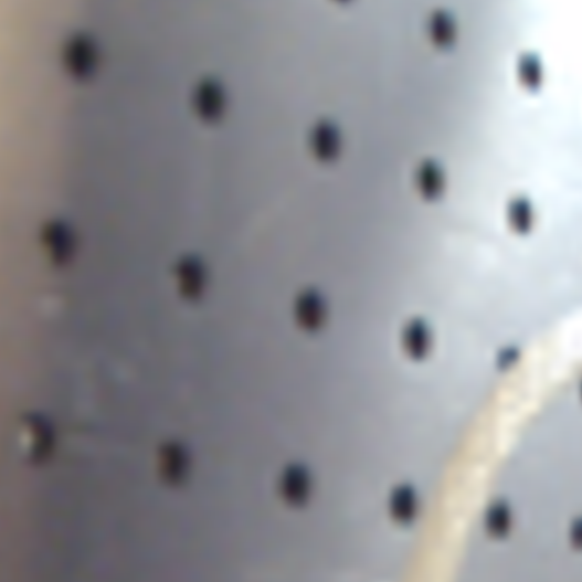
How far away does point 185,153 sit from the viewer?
195 mm

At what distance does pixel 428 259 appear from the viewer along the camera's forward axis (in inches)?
8.64

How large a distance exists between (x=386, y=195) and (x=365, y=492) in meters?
0.043

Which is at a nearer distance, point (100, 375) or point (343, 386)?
point (100, 375)

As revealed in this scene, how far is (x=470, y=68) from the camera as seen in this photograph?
22.8 centimetres

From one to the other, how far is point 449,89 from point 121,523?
9.4cm

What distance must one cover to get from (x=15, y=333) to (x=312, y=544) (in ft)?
0.204

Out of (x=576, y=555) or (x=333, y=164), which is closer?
(x=333, y=164)

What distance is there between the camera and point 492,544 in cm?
22.3

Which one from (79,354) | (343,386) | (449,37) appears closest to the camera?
(79,354)

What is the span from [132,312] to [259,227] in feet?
0.089

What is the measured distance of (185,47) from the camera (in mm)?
196

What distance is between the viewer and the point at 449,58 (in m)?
0.225

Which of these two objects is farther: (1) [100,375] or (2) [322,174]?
(2) [322,174]

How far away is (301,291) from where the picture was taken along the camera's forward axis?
0.674 ft

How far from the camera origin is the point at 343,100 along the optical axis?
0.696 feet

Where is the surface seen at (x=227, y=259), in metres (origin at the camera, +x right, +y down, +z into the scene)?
(-0.011, -0.004, 0.198)

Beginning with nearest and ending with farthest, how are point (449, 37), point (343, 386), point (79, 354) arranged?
1. point (79, 354)
2. point (343, 386)
3. point (449, 37)

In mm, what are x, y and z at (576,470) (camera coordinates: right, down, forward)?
(62, 29, 236)

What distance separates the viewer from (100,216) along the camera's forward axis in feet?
0.612

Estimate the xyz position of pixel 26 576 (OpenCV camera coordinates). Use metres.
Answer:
(-0.043, 0.034, 0.176)

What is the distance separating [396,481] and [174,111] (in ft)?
0.223
